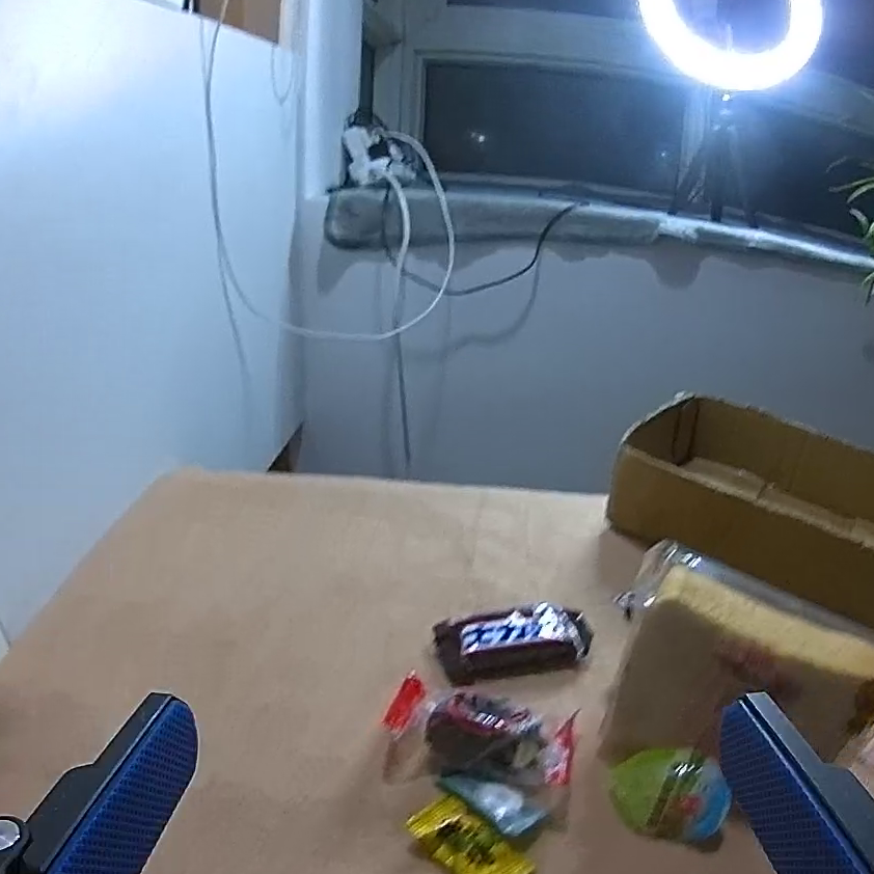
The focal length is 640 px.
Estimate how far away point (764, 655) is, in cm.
21.7
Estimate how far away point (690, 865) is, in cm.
21.7
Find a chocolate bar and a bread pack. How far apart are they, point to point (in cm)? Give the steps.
Chocolate bar: at (513, 643), depth: about 30.8 cm
Bread pack: at (752, 656), depth: about 22.0 cm
Gap across the image: about 8.5 cm
Depth gap = 30.8 - 22.0 = 8.8 cm
Straight-line distance = sqrt(gap across the image^2 + depth gap^2) = sqrt(8.5^2 + 8.8^2) = 12.2 cm
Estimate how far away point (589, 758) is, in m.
0.268
